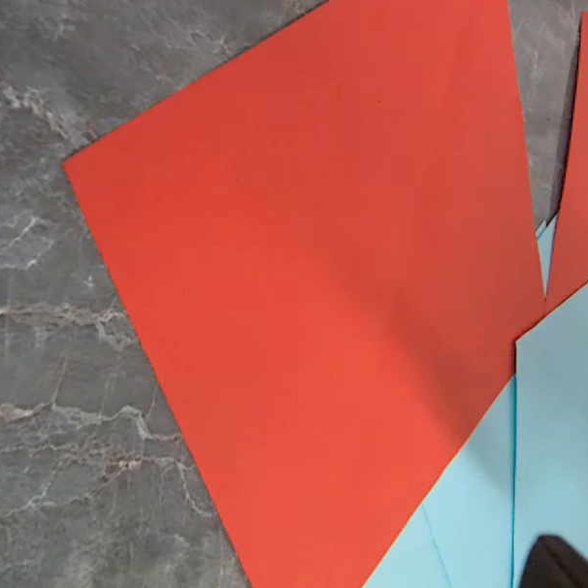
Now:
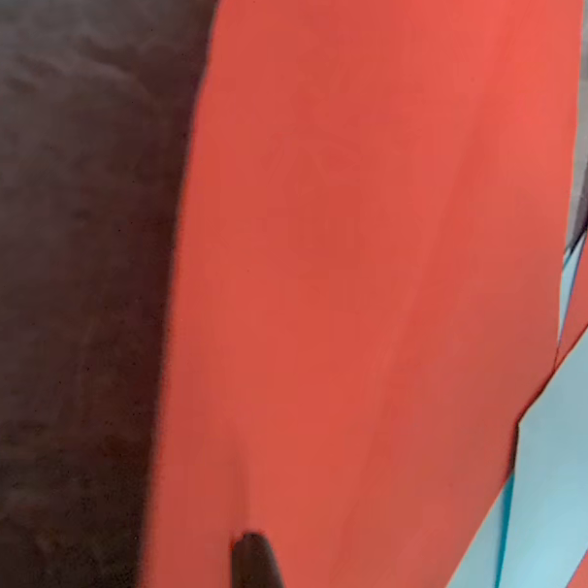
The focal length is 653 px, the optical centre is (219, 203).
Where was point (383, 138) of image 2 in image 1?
[391, 116]
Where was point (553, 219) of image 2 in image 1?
[518, 192]
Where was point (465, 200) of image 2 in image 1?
[446, 164]
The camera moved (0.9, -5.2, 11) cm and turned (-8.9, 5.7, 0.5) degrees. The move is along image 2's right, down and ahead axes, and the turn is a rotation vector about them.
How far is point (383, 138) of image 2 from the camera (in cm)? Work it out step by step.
Match in image 1: (391, 116)
Lens distortion: small, but non-square pixels can throw off triangulation
Depth by eye ≈ 11.0 cm
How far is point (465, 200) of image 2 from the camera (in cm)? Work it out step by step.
Match in image 1: (446, 164)
Lens distortion: small
With the camera's turn undone = (446, 164) rotated by (8.9, -5.7, -0.5) degrees = (379, 61)
Disparity in y = 61 - 200 = -139 px
Pixels from centre = 61 - 203 = -142 px
Depth = (focal length · move down - pixels from centre · move ahead) / disparity = (653 · (-5.2) - (-142) · 11) / (-139) = (-3395.6 - (-1562)) / (-139) = -1833.6 / (-139) = 13.2 cm
